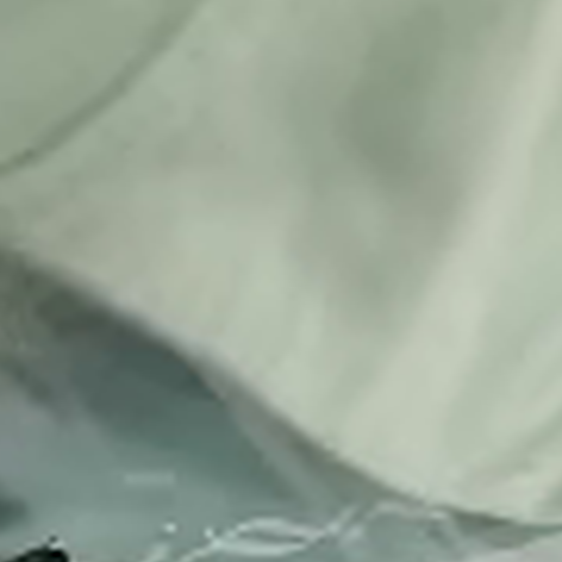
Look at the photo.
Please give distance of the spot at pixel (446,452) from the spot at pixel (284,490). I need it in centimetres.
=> 2.9 centimetres
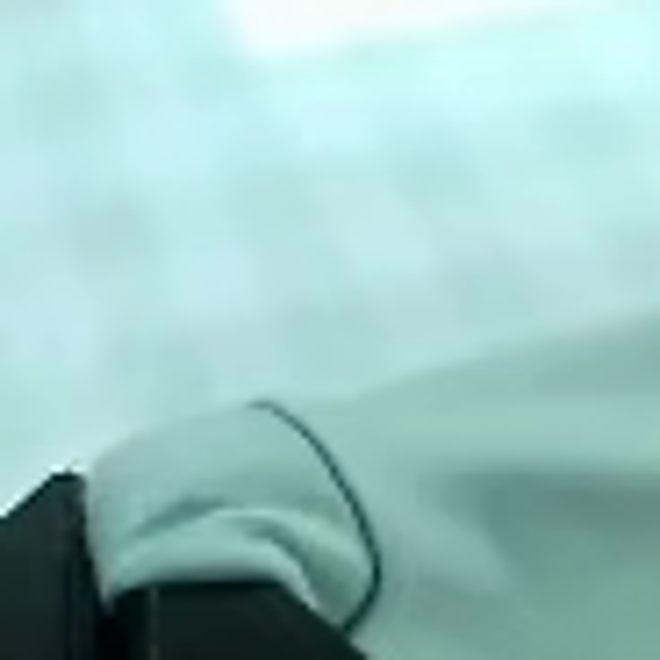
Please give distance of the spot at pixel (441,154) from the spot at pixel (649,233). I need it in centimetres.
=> 10.0 centimetres
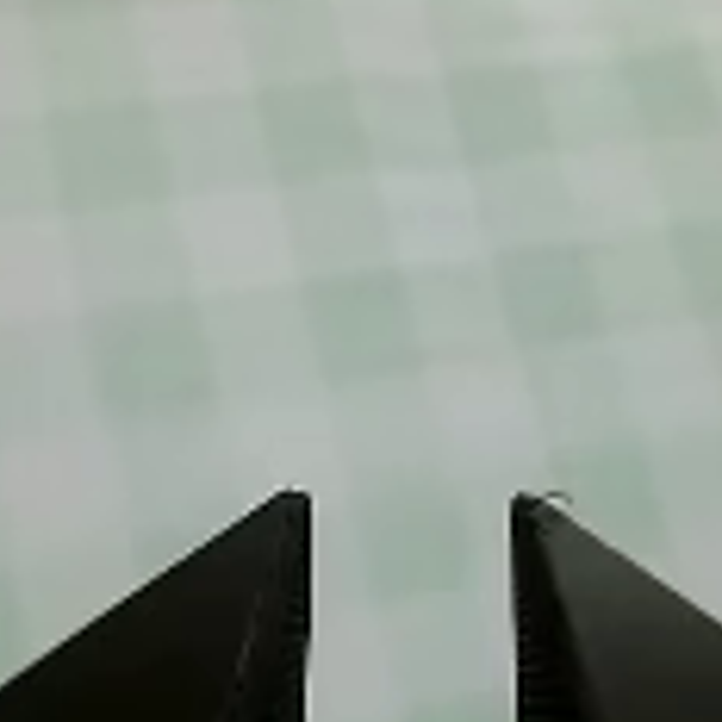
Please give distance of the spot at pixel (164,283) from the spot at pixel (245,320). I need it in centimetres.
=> 3.2 centimetres
